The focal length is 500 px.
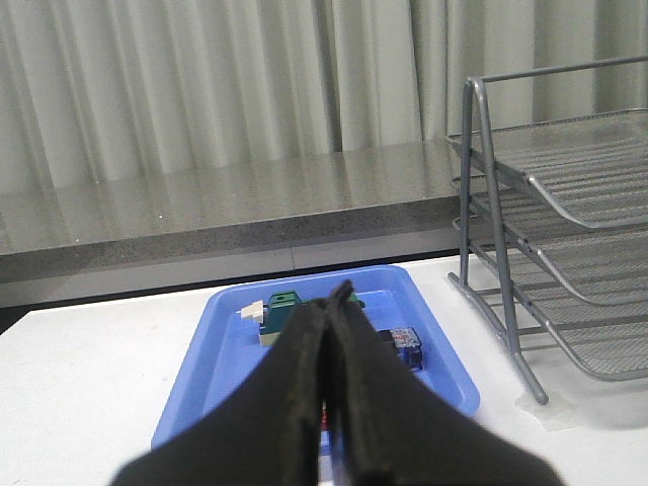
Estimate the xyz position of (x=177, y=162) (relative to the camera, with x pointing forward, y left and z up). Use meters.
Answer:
(1.231, 0.364, 0.143)

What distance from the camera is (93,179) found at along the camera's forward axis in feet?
4.22

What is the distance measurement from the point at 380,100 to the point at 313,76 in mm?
165

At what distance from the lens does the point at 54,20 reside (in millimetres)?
1179

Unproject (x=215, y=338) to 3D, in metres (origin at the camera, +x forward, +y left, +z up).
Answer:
(0.565, 0.124, -0.134)

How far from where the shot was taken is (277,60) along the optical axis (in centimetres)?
115.6

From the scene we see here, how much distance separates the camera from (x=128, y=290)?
29.90 inches

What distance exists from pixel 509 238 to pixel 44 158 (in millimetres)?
1201

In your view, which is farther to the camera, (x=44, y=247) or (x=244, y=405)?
(x=44, y=247)

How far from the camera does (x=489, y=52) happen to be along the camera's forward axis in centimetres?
114.2

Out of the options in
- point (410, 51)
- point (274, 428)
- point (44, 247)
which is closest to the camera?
point (274, 428)

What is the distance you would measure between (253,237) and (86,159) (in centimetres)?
75.8

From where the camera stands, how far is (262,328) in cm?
55.5

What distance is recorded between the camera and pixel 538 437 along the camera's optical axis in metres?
0.39

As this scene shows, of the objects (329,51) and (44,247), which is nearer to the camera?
(44,247)

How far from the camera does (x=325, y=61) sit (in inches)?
45.71

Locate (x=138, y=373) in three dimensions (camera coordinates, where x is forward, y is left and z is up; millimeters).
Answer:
(551, 206, -168)

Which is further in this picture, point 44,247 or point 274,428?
point 44,247

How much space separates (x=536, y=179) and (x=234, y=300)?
16.08 inches

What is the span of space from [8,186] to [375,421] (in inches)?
56.36

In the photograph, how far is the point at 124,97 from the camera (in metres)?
1.20

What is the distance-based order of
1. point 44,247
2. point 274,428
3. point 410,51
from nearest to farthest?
point 274,428 < point 44,247 < point 410,51

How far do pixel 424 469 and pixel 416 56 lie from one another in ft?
3.87
